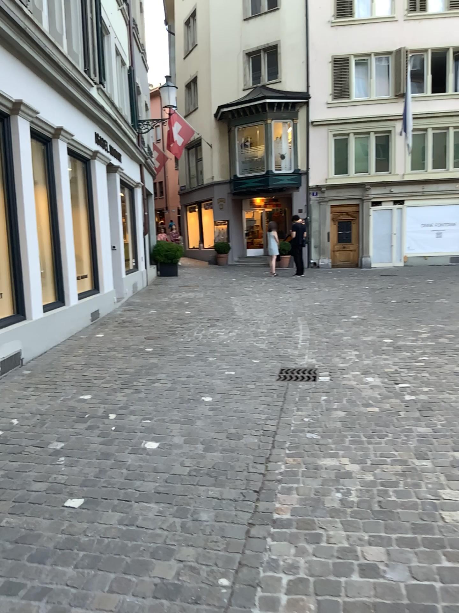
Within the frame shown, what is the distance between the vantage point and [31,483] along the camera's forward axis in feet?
8.88

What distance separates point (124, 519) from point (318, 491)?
0.97 m

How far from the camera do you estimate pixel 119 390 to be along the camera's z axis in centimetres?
426

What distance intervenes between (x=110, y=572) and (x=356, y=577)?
37.5 inches

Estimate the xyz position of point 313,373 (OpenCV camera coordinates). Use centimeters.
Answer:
(77, 67, 465)

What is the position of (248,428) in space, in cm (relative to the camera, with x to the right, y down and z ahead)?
(14, 87, 345)

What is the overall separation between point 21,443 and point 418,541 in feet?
7.77

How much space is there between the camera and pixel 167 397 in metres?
4.08

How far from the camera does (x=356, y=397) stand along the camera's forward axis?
13.1 ft

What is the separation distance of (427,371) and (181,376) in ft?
7.18

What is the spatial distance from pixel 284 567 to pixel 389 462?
1.09m

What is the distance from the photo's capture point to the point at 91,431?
3.39m

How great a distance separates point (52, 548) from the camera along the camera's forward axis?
216cm

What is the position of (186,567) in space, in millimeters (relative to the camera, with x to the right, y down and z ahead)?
(-167, 1065, 2029)

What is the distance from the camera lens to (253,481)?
2719 mm

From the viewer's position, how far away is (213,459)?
298 cm

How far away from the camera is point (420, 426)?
3314 mm
